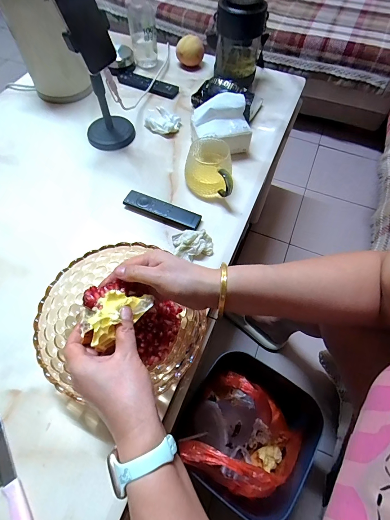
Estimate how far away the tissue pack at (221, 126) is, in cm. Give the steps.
Opposite edges: (231, 92), (231, 154)
Real size across the view ≈ 13.6 cm
Size in the image = 154 − 92 = 62 px
Focal length ≈ 280 px
Depth = focal length × real size / size in the image = 280 × 13.6 / 62 = 61.4 cm
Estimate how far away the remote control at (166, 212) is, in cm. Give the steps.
Opposite edges: (125, 197), (199, 224)
Real size across the view ≈ 15.7 cm
Size in the image = √((199 − 125)² + (224 − 197)²) = 79 px
Depth = focal length × real size / size in the image = 280 × 15.7 / 79 = 55.6 cm
